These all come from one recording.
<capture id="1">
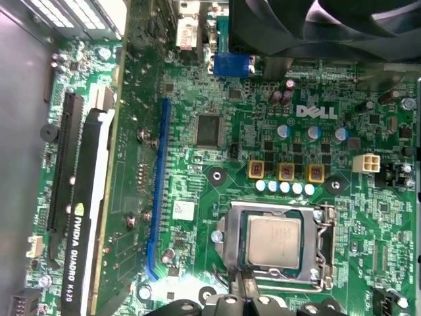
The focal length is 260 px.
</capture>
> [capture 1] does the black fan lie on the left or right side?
Right
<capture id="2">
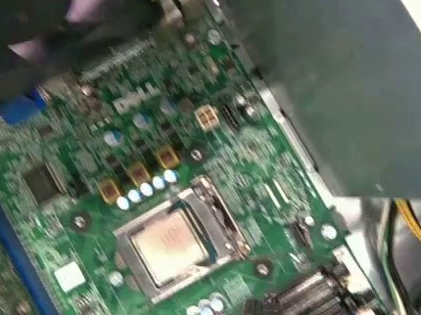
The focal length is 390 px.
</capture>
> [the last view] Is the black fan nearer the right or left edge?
Left
